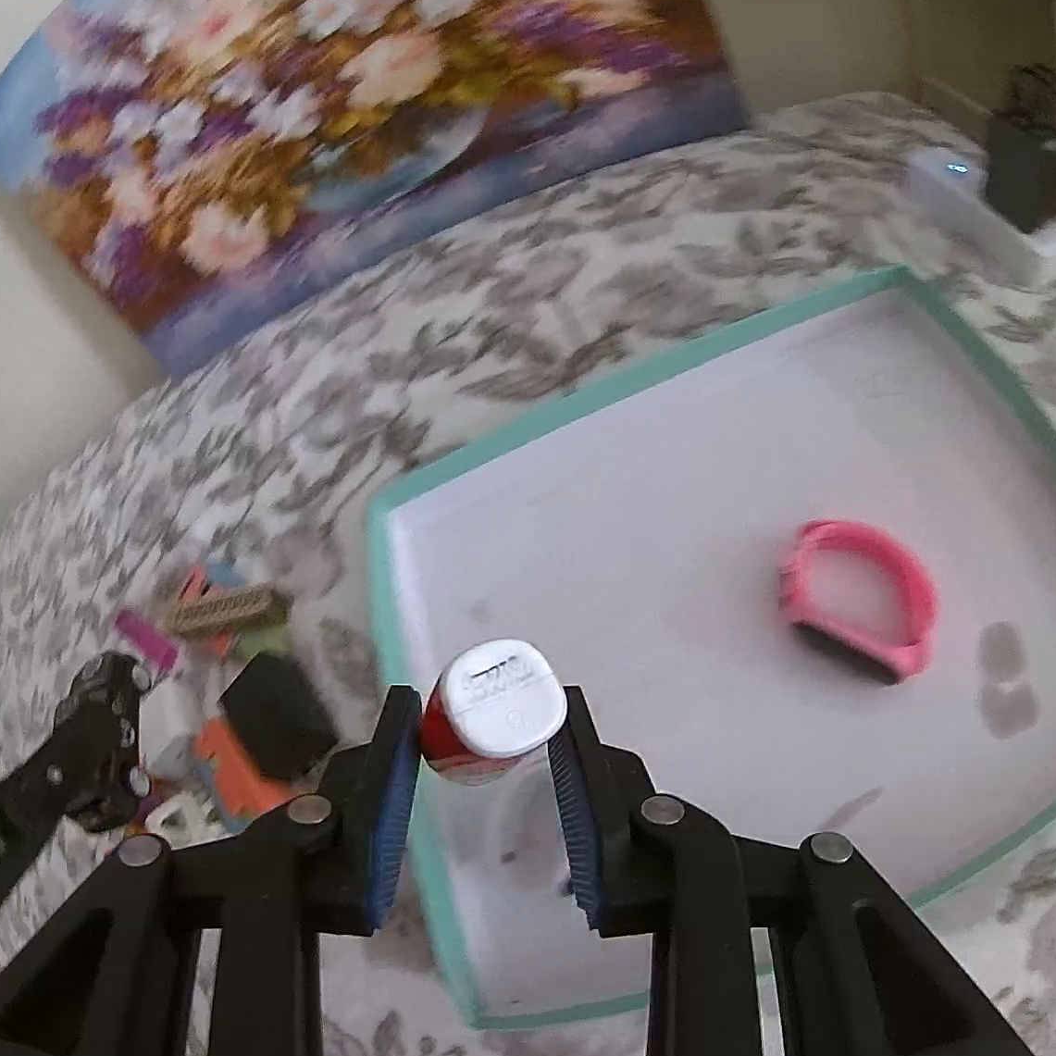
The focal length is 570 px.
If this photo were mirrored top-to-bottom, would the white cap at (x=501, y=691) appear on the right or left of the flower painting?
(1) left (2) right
2

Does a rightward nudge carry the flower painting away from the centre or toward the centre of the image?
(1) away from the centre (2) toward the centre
2

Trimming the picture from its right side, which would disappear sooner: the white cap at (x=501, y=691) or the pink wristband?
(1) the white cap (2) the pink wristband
2

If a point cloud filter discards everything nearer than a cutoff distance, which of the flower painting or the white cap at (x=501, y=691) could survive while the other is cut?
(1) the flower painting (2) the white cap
1

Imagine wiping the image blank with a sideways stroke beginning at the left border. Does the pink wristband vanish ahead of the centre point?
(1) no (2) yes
1

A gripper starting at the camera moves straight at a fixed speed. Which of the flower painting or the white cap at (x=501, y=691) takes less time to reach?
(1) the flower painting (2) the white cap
2

